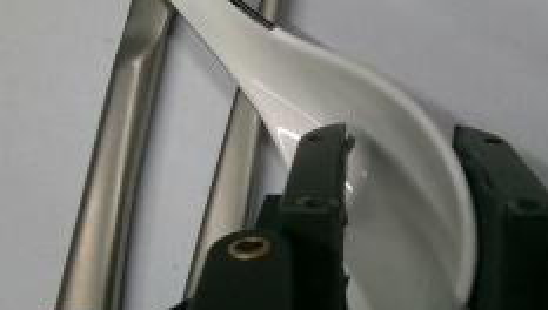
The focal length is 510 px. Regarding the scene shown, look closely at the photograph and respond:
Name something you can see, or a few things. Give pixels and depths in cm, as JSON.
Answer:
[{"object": "white spoon", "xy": [344, 113], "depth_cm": 9.6}, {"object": "knife", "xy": [132, 69], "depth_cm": 13.8}]

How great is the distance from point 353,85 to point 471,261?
0.122 feet

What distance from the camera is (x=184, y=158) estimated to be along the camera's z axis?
128 mm

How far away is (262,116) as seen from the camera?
4.49 inches

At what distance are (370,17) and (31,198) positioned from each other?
0.314ft

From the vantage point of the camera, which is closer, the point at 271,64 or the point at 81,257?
the point at 271,64

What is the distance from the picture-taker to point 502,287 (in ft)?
0.217

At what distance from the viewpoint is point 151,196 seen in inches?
5.04

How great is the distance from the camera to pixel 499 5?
0.116 meters

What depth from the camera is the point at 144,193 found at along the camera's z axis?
12.9cm

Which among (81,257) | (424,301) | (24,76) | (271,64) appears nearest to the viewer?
(424,301)

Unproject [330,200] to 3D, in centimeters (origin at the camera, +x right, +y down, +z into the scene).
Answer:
(0.8, 0.6, 7.0)

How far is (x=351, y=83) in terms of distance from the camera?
93 mm

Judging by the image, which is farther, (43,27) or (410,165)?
(43,27)

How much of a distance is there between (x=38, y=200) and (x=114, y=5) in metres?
0.056

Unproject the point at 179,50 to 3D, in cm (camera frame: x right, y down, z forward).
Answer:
(-2.4, -2.8, 13.8)

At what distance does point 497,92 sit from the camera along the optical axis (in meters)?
0.110
